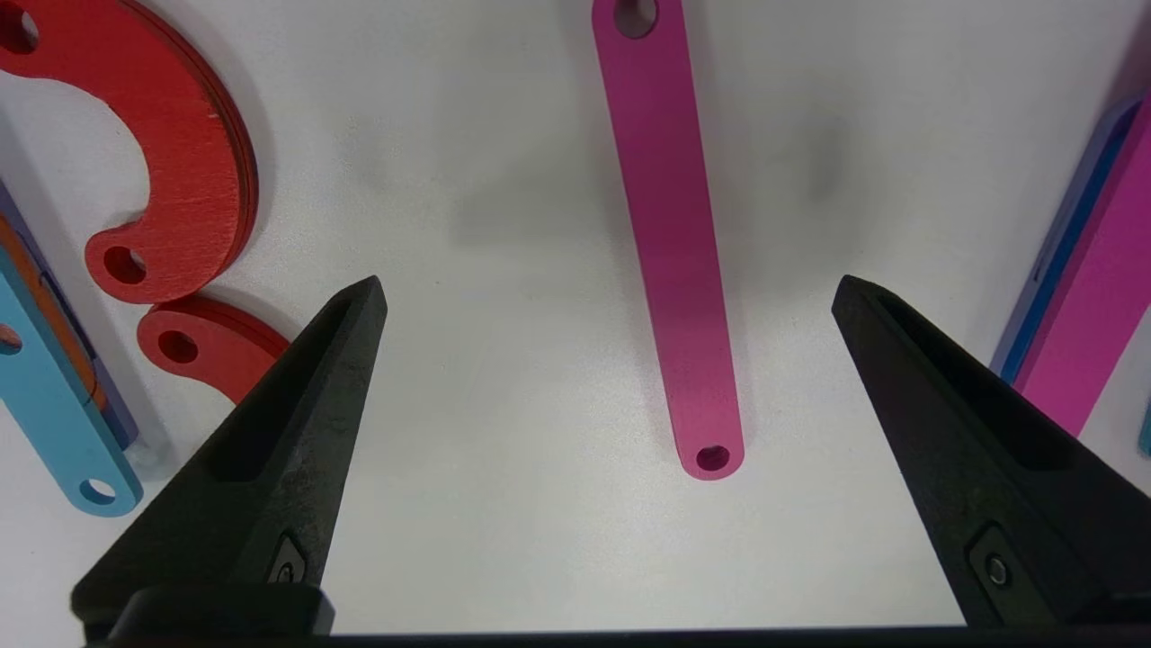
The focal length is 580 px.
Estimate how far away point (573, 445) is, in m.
0.167
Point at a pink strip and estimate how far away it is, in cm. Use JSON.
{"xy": [645, 64], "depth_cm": 11.8}
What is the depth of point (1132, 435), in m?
0.163
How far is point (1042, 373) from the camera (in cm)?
14.2
